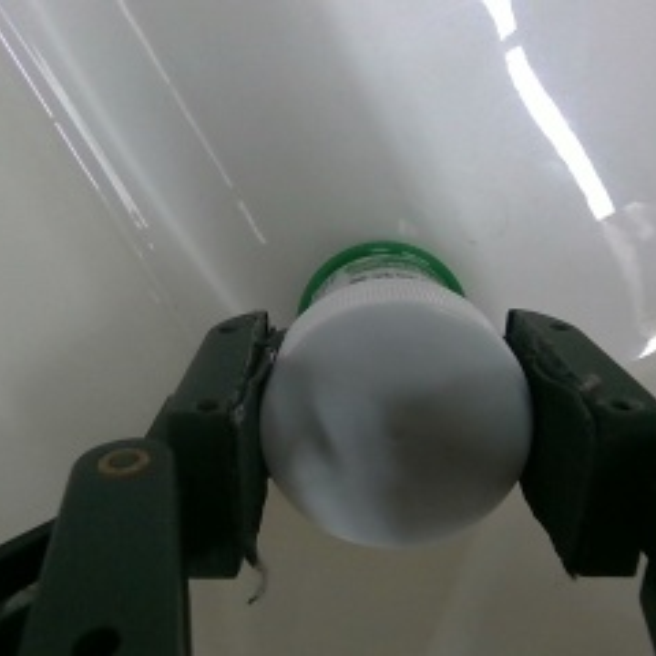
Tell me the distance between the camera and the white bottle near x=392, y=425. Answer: 8.4 cm
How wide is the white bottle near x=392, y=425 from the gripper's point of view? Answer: 4.0 cm
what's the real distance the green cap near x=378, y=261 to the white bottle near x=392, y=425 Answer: 5.3 cm
